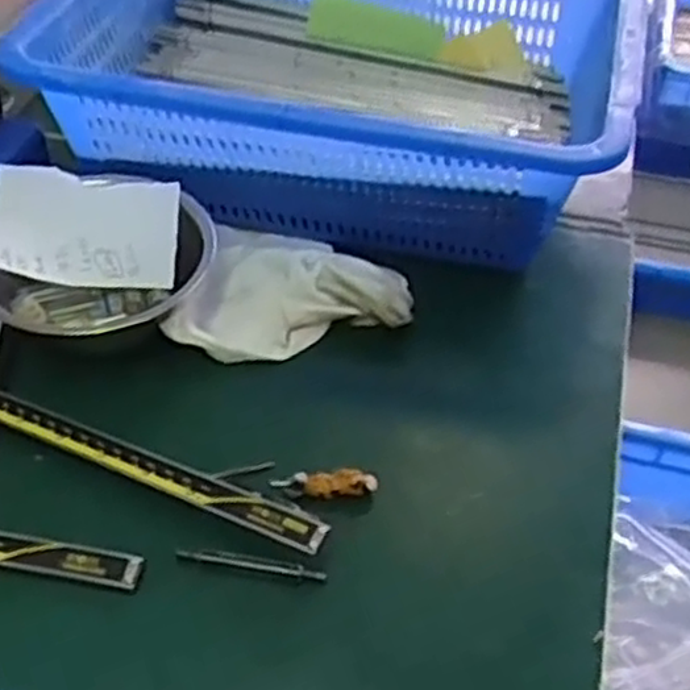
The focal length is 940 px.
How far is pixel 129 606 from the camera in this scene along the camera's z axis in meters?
0.41

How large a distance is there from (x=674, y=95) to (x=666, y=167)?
4.37 inches

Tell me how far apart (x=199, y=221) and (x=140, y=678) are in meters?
0.25

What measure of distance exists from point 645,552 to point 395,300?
13.02 inches

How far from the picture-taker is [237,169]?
0.54 meters

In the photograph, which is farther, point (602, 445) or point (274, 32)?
point (274, 32)

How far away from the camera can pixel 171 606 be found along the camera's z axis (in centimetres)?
41.1

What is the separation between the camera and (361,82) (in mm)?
623

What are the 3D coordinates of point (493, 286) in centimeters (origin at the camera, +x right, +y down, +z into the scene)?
(8.5, -3.3, 54.4)

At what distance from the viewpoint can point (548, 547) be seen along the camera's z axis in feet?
1.36

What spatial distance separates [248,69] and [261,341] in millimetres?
215

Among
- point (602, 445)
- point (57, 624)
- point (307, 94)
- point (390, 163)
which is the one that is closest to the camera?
point (57, 624)

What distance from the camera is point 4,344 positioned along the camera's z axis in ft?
1.67

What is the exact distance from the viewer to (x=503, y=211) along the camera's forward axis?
20.21 inches

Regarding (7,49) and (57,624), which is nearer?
(57,624)

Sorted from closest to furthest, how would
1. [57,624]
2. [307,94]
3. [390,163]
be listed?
1. [57,624]
2. [390,163]
3. [307,94]

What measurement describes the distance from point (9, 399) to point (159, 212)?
133 mm

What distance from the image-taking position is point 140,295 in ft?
1.68

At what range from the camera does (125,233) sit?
1.721ft

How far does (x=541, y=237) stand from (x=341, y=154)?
0.12m

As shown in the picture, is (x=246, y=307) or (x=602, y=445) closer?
(x=602, y=445)

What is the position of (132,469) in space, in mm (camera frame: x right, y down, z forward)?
(-101, 59, 442)

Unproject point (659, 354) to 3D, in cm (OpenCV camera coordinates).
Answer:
(51.9, 1.7, 155.8)
